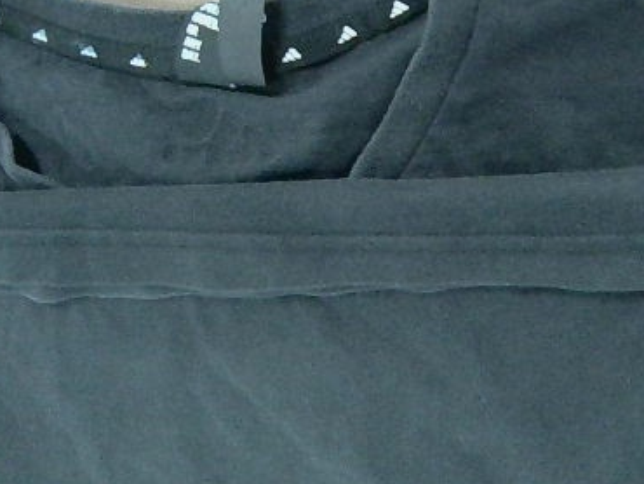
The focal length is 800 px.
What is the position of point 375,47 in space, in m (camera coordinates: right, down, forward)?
(0.017, -0.062, 0.255)

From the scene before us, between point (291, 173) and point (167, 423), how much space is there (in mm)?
104

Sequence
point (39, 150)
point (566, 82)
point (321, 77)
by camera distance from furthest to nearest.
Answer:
point (39, 150) → point (321, 77) → point (566, 82)

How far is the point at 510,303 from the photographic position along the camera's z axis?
253 millimetres

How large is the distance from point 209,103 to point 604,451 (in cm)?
16.9

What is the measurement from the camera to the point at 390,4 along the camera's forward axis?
0.817 ft

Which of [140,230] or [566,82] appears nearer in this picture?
[566,82]

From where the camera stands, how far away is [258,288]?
26.5cm

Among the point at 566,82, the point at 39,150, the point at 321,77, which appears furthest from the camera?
the point at 39,150

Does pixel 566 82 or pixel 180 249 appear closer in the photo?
pixel 566 82

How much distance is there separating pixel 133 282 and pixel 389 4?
0.126 metres

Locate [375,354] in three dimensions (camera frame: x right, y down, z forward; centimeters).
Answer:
(1.7, 3.7, 26.5)

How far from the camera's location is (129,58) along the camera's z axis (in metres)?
0.280

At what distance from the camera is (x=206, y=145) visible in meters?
0.277

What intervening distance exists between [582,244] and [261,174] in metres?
0.106

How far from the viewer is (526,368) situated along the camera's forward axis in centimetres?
25.1

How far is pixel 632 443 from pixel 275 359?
0.117 m

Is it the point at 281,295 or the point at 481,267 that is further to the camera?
the point at 281,295

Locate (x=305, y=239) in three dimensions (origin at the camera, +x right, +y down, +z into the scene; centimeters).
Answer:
(-0.5, -0.1, 25.9)

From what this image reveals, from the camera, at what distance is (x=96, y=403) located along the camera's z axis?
12.12 inches

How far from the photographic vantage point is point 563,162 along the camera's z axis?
0.246 meters

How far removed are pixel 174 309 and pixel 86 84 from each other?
0.283 ft

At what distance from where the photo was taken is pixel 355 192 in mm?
252
